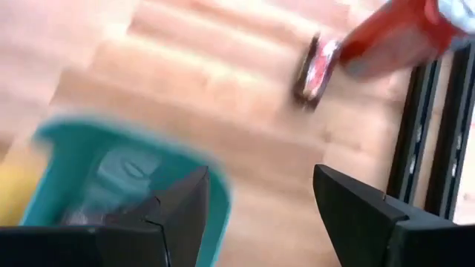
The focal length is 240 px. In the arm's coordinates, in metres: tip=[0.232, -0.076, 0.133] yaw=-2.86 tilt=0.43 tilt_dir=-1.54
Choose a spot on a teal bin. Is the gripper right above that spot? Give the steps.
Teal bin: pixel (82, 137)
Where the gripper would land: (235, 159)
Offset right in the image: about -0.126 m
Offset up in the image: about 0.020 m
Image right, in the arm's axes = (cos(yaw), sin(yaw)) = (cos(-2.86), sin(-2.86)) = (-0.961, -0.278)
Image up, in the arm's axes = (-sin(yaw), cos(yaw)) = (0.278, -0.961)
Move = offset right * image right + offset up * image up = -0.126 * (-0.961, -0.278) + 0.020 * (0.278, -0.961) = (0.127, 0.016) m
Goal = tip + move = (0.232, -0.076) + (0.127, 0.016) = (0.359, -0.060) m
Length of the move = sqrt(0.127^2 + 0.016^2) = 0.128 m
Lined up (within 0.02 m)? 0.128 >= 0.02, so no
